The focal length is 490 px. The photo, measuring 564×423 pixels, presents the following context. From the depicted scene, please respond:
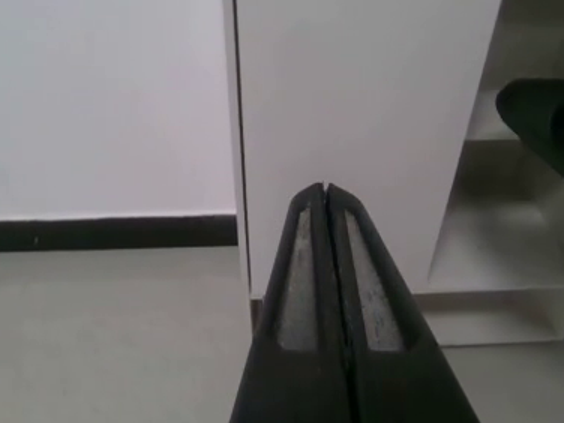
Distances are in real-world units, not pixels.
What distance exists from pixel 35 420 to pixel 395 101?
539mm

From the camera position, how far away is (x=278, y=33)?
0.379 meters

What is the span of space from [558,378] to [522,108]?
1.401ft

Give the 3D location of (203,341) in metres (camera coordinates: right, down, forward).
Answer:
(-0.107, 0.173, 0.653)

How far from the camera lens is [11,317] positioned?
672 millimetres

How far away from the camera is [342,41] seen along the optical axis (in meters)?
0.389

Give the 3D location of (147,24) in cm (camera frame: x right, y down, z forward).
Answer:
(-15.9, -22.1, 58.2)

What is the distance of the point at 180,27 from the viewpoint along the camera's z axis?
586 millimetres

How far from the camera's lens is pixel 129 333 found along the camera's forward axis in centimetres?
65.7

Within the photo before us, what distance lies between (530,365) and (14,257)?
76.4 cm

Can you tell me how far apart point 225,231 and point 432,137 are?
0.394 meters

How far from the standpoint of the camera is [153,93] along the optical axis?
62.9 centimetres

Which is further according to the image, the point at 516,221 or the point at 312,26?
the point at 516,221

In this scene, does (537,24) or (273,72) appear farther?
(537,24)

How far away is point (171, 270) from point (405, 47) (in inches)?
18.99

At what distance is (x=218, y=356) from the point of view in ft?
2.096

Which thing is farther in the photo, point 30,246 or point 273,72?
point 30,246

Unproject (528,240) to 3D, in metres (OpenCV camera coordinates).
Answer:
(0.329, 0.039, 0.652)

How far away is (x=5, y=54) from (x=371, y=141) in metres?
0.455

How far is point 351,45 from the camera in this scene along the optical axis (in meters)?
0.391

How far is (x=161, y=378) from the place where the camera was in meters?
0.612
